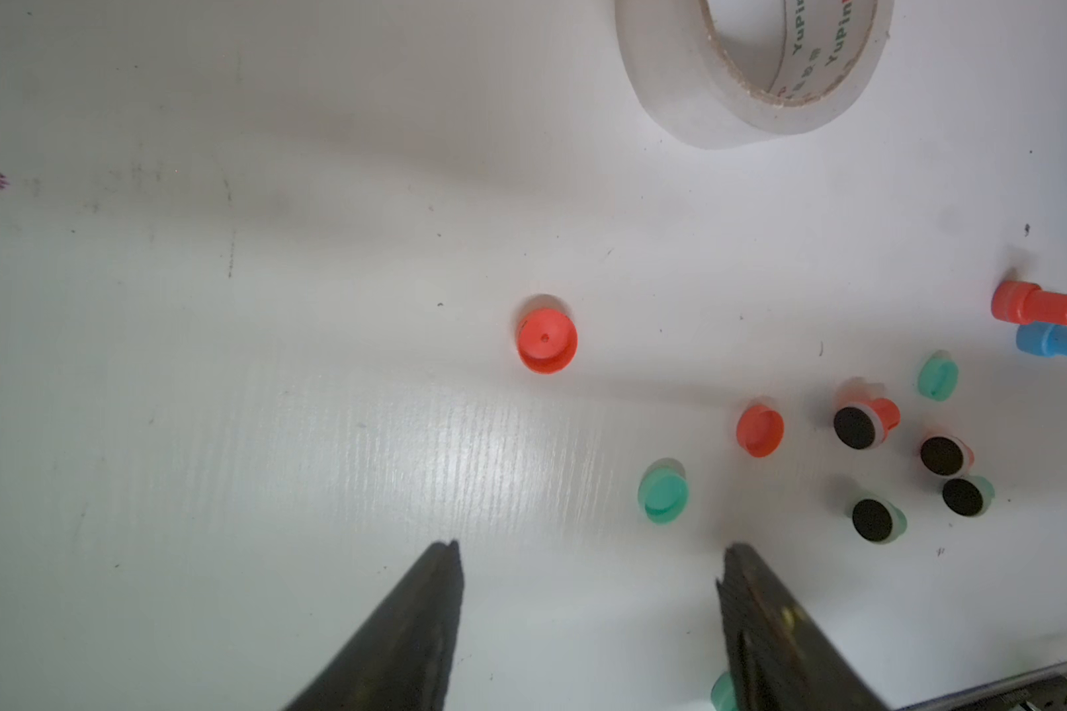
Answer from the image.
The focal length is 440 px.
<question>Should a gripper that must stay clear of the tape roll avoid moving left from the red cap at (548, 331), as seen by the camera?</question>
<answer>no</answer>
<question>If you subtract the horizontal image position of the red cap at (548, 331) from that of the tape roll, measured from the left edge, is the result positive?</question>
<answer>yes</answer>
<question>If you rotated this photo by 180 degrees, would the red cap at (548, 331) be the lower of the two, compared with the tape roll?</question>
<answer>no</answer>
